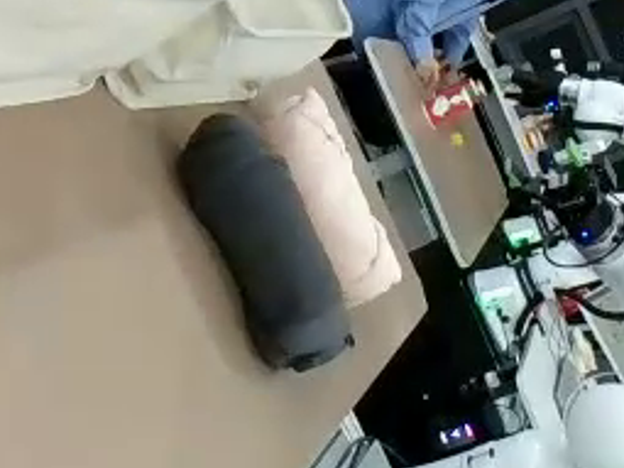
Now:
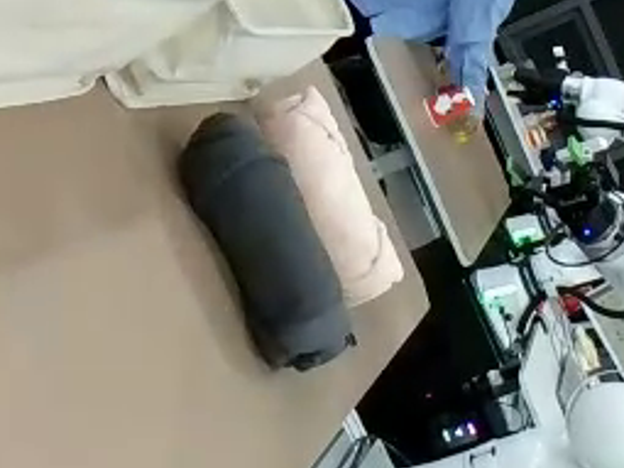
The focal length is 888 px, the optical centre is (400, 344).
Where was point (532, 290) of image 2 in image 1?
[529, 292]
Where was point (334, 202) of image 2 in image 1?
[333, 204]
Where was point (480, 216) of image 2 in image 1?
[478, 218]
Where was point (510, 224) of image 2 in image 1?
[507, 226]
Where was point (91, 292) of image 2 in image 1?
[91, 293]
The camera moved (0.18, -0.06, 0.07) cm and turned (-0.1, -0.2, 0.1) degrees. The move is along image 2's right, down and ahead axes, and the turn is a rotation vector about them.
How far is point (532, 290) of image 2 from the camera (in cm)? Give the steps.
Match in image 1: (529, 292)
Lens distortion: small
With the camera's turn undone = (529, 292) rotated by (0.1, 0.2, -0.1) degrees = (532, 290)
Disparity in x = 532 − 532 = 0 px, too small to triangulate
Depth by eye ≈ 243.8 cm
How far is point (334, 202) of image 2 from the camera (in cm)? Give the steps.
Match in image 1: (333, 204)
Lens distortion: small
With the camera's turn undone = (333, 204) rotated by (0.1, 0.2, -0.1) degrees = (336, 203)
Disparity in x = 336 − 334 = 2 px, too small to triangulate
Depth by eye ≈ 84.5 cm
